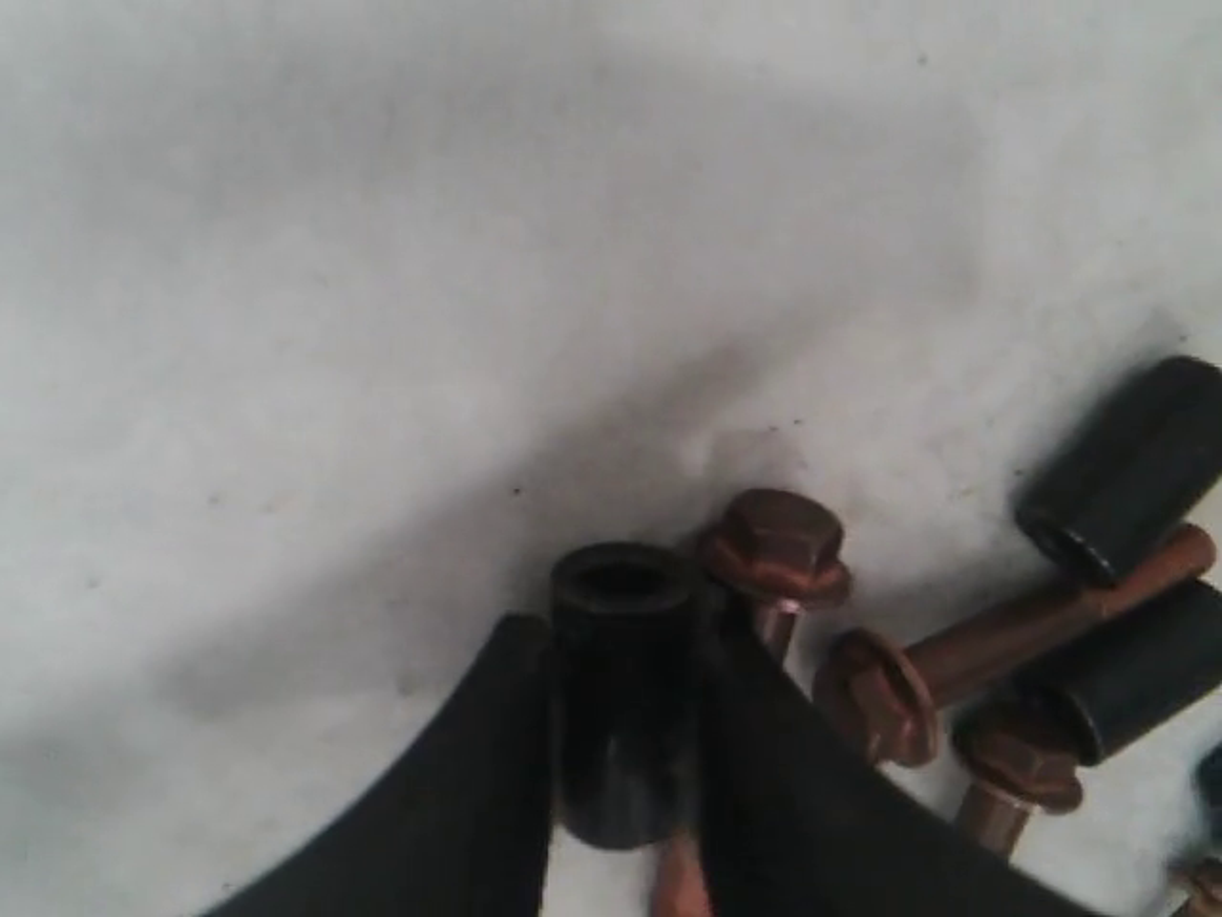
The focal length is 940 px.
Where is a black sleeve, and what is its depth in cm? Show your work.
Pixel: (623, 734)
Opposite edges: (630, 543), (630, 849)
Apparent size = 849 - 543 = 306 px
Physical size ~ 3.5 cm
Distance from the camera = focal length * physical size / apparent size = 940 * 3.5 / 306 = 10.8 cm
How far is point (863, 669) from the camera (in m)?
0.139
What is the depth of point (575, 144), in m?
0.114
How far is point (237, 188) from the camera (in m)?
0.102
